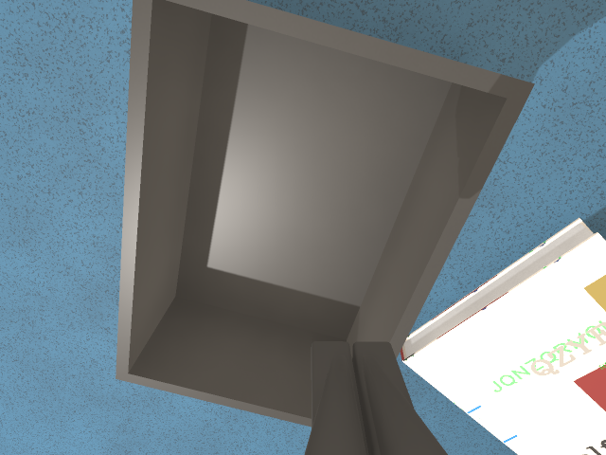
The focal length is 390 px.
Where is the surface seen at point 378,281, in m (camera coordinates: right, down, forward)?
(0.040, 0.028, 0.208)

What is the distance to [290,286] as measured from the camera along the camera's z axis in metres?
0.230

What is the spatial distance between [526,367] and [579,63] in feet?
0.528

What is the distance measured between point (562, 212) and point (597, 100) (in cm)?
5.5

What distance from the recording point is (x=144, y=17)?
117mm

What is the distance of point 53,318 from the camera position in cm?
26.1

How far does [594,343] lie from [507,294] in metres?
0.060

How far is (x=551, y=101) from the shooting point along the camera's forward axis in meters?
0.177

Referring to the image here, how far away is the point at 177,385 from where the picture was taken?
0.615 feet

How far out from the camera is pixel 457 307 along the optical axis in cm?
22.8

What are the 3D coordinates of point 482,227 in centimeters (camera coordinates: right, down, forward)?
(9.4, 0.0, 20.7)

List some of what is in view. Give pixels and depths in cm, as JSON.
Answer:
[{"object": "book", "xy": [528, 349], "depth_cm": 21.9}, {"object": "bin", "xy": [287, 194], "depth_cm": 20.4}]

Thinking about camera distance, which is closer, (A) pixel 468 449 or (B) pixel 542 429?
(B) pixel 542 429

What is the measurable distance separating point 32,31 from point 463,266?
9.63 inches

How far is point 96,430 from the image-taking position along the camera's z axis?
1.023 ft

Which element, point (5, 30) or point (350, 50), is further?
point (5, 30)

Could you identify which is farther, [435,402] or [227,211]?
[435,402]

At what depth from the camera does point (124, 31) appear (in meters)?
0.178
